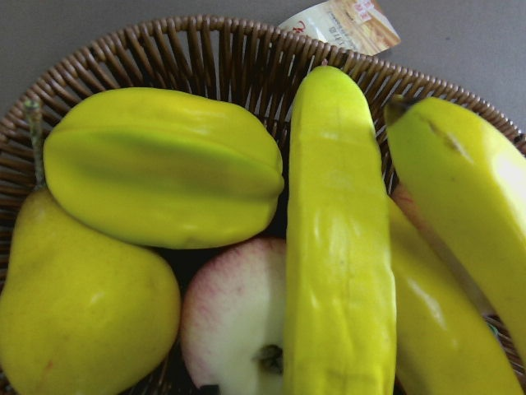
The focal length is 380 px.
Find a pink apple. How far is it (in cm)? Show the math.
Position in the image: (430, 234)
Edge pixels: (395, 187), (490, 314)
Span in the image = √((490 - 395)² + (314 - 187)²) = 159 px
Real span ≈ 6.2 cm
Depth = focal length · real span / span in the image = 380 · 6.2 / 159 = 14.8 cm
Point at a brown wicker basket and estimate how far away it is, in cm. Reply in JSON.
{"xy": [249, 63], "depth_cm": 18.9}
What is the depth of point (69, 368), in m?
0.131
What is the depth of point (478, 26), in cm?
24.4
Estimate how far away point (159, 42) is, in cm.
17.4
